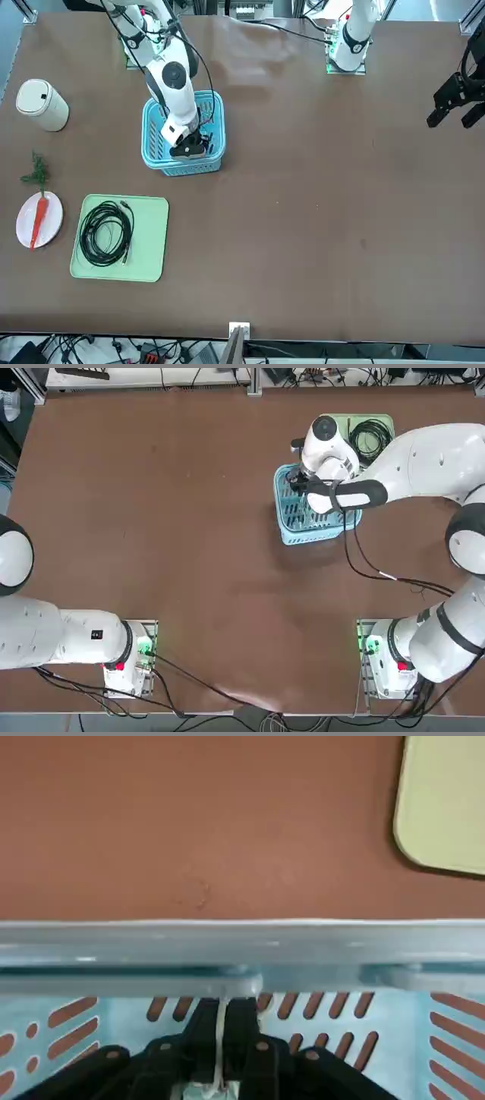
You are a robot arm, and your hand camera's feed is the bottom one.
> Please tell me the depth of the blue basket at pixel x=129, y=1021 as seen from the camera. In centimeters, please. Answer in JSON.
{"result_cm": 24.1}
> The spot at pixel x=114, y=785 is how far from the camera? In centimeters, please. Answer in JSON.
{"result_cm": 23.6}
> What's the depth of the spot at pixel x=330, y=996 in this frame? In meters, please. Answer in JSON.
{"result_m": 0.249}
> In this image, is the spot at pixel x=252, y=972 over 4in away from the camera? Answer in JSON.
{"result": false}
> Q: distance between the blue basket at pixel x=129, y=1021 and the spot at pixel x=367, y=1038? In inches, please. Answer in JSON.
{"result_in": 7.9}
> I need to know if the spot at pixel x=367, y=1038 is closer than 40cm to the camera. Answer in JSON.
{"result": true}
